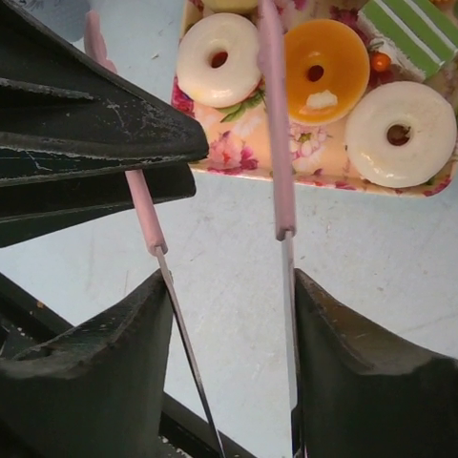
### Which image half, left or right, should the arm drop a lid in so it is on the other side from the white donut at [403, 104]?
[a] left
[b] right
a

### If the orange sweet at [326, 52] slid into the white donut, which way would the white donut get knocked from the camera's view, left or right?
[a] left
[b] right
b

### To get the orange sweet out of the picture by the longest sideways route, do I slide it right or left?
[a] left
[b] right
a

